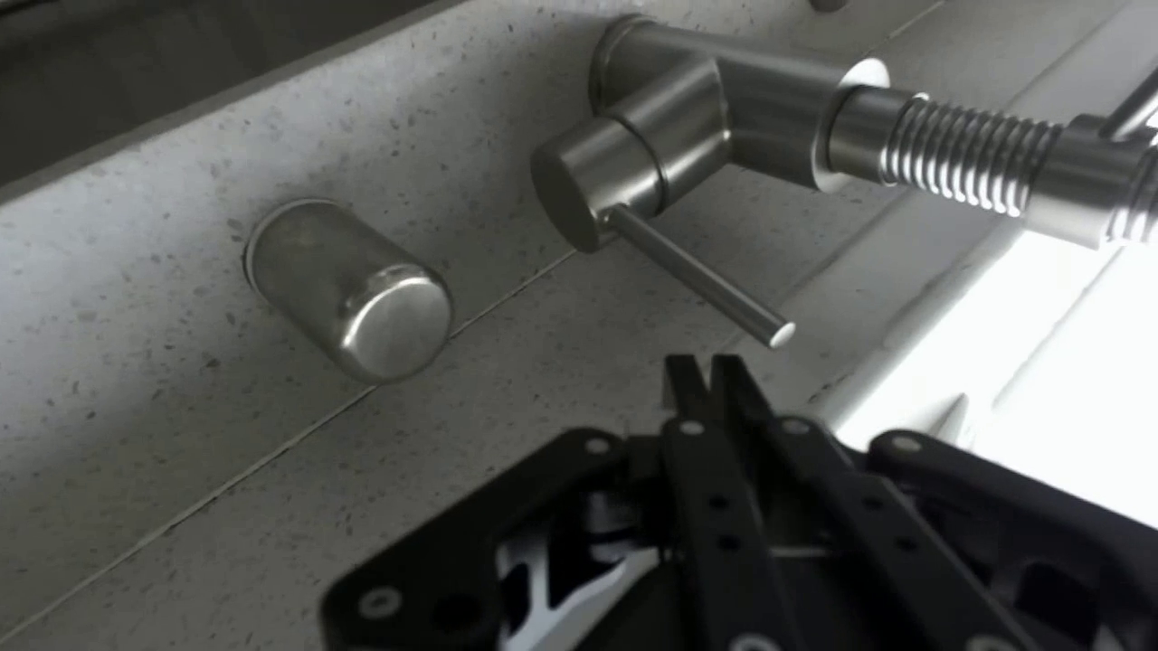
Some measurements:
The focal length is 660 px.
Measured across, the short metal cap at (339, 278) comes to 1.5 inches.
Comparing the faucet and the short metal cap at (339, 278), the more distant object is the faucet.
